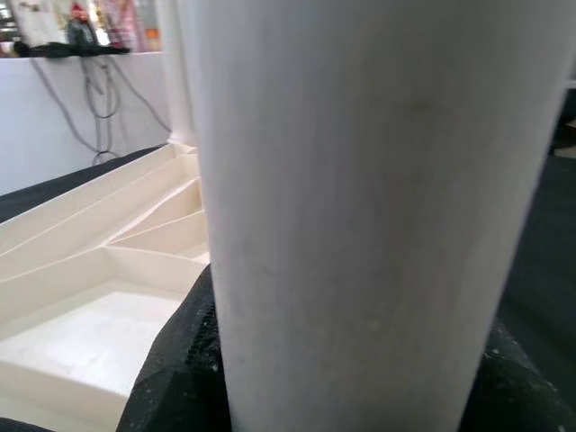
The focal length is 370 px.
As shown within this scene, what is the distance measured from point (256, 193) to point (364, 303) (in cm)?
2.3

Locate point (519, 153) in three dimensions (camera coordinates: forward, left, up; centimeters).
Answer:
(4.7, -3.0, 0.8)

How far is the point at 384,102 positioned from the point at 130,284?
33.7cm

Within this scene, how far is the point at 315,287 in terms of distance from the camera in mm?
53

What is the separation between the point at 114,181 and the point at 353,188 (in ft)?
1.578

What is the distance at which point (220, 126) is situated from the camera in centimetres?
4.9

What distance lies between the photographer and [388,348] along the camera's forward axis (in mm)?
57

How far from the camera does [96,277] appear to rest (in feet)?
1.081

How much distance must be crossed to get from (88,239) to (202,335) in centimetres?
37.2

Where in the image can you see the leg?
[369, 207]

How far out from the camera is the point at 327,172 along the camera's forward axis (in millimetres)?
47

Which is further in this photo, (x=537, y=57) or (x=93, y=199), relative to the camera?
(x=93, y=199)

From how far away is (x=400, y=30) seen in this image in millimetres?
40

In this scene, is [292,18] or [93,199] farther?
[93,199]

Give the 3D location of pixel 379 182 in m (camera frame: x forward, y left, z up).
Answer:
(0.046, -0.012, 0.004)

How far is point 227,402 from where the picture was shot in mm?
65

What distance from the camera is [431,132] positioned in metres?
0.044
